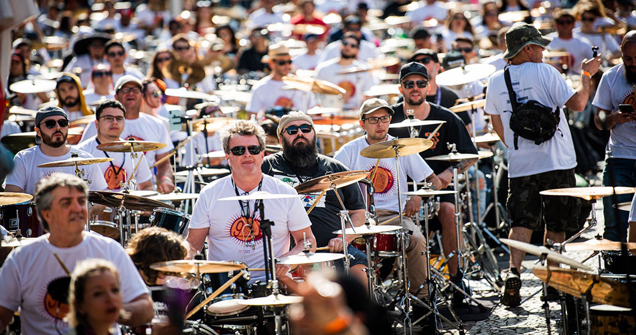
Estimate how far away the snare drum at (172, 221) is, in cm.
1332.0
